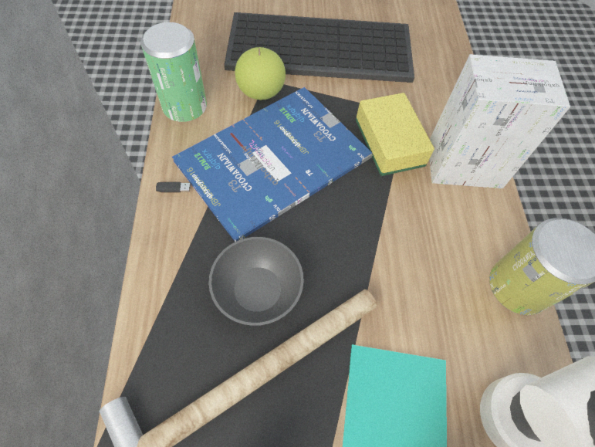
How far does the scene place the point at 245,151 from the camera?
600 millimetres

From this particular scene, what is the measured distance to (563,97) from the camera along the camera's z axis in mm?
467

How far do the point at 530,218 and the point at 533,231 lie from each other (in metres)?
1.341

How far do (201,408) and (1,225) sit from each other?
53.9cm

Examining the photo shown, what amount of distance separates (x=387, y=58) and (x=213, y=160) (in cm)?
33.2

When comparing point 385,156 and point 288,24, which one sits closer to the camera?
point 385,156

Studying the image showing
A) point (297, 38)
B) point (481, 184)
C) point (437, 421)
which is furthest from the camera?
point (297, 38)

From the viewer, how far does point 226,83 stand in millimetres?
675

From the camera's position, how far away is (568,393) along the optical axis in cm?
34.0

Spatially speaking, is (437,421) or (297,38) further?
(297,38)

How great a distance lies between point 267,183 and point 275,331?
0.647 feet

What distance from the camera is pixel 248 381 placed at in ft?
1.439

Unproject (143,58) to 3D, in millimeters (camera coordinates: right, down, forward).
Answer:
(-702, -750, 1958)

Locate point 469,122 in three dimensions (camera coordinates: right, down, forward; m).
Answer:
(0.195, -0.115, 0.491)

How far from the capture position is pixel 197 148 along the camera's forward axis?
0.599 m

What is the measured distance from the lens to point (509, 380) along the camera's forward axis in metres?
0.440

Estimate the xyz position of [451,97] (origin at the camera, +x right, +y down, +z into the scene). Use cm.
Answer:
(19.4, -15.9, 54.7)

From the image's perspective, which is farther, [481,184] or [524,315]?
[481,184]

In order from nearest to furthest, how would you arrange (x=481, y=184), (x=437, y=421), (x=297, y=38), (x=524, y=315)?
(x=437, y=421) < (x=524, y=315) < (x=481, y=184) < (x=297, y=38)

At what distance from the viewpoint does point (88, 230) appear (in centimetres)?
106.4

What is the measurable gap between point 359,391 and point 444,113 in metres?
0.364

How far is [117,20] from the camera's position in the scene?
207.5cm

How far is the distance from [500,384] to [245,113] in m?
0.483
